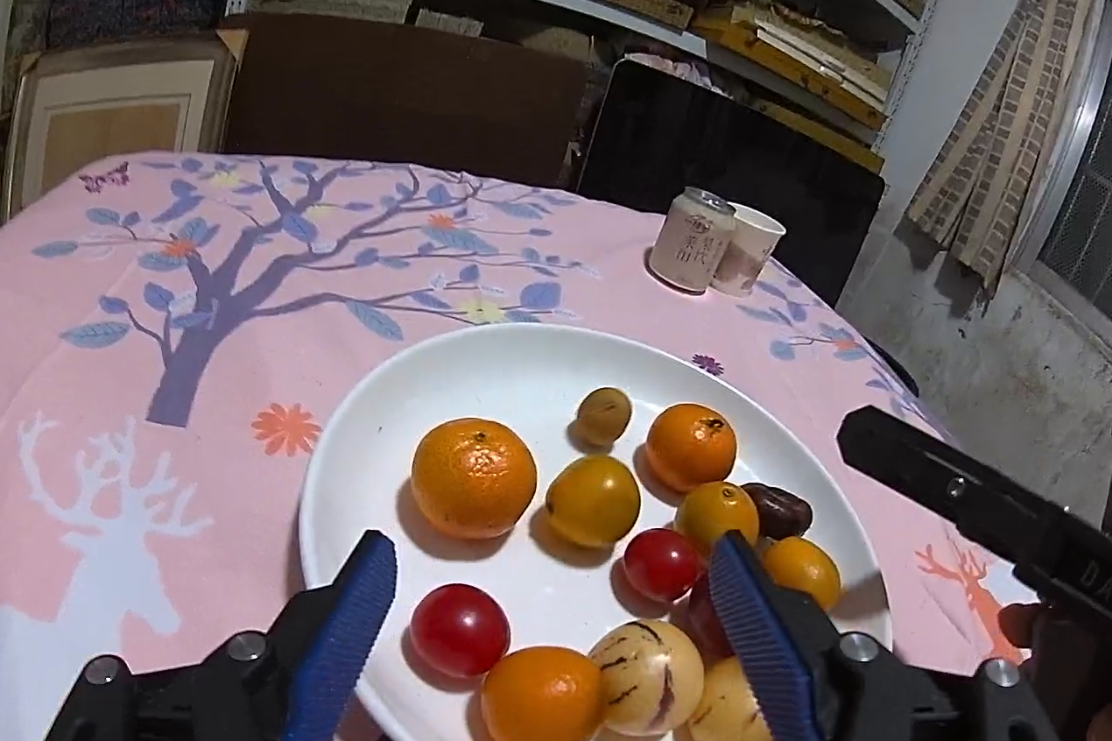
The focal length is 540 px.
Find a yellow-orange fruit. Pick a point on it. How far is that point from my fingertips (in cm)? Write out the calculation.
Where the fingertips would meet: at (550, 544), depth ~ 13.1 cm
Yellow-orange fruit: at (593, 499), depth ~ 20.0 cm
Ahead = object depth - fingertip depth = 20.0 - 13.1 = 6.9 cm
Right of the fingertips ~ 1.6 cm
Down from the fingertips ~ 0.1 cm
Distance = sqrt(ahead**2 + right**2 + down**2) = sqrt(6.9**2 + 1.6**2 + 0.1**2) = 7.1 cm
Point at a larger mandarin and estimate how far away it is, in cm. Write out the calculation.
Pixel: (475, 477)
Edges: (410, 479), (538, 479)
Span in pixels = 538 - 410 = 128 px
True span ~ 4.7 cm
Depth = focal length * true span / span in pixels = 540 * 4.7 / 128 = 19.8 cm
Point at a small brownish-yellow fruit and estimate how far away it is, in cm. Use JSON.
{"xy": [604, 416], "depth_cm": 26.1}
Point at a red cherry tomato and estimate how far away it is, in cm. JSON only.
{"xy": [460, 631], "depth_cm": 14.9}
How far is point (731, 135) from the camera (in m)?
1.23
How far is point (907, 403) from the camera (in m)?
0.46
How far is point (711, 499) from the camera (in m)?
0.22
